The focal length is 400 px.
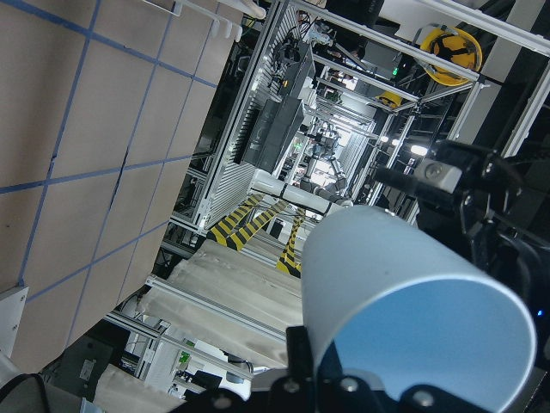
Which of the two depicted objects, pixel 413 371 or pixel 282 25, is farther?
pixel 282 25

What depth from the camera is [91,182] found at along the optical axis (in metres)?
0.773

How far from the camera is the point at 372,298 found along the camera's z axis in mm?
118

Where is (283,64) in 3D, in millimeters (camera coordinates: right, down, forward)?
(31, -766, 2123)

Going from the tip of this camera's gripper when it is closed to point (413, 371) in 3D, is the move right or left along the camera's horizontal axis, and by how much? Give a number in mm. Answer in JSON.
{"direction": "right", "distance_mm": 48}

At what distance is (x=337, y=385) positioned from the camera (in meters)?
0.113

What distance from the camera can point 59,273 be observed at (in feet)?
2.628

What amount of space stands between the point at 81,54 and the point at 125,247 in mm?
622

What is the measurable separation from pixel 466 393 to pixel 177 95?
3.181 ft

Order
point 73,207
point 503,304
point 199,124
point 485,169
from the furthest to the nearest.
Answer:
point 199,124, point 73,207, point 485,169, point 503,304

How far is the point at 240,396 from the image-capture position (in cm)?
11.0

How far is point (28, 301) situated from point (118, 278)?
404mm

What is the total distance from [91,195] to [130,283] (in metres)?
0.540

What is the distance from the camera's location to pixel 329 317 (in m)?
0.127

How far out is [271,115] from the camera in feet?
6.834

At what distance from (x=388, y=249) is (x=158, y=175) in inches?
40.84

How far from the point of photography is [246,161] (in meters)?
2.082

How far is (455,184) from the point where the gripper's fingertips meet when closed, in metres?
0.104

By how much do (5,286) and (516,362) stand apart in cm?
73.3

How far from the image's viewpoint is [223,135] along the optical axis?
185.7 cm

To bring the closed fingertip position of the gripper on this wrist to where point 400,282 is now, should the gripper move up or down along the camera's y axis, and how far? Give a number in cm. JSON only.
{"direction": "up", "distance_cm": 3.5}

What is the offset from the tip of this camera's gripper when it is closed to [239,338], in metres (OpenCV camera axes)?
(-0.228, 0.681, 2.096)

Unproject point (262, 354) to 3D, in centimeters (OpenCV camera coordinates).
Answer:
(-8.4, 82.5, 225.4)

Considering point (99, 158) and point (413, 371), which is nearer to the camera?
point (413, 371)

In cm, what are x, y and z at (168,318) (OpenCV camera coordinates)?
(-61.2, 61.9, 223.2)

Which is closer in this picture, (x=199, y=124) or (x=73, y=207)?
(x=73, y=207)

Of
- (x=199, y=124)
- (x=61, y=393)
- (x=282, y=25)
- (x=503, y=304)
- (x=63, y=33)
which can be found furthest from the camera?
(x=282, y=25)
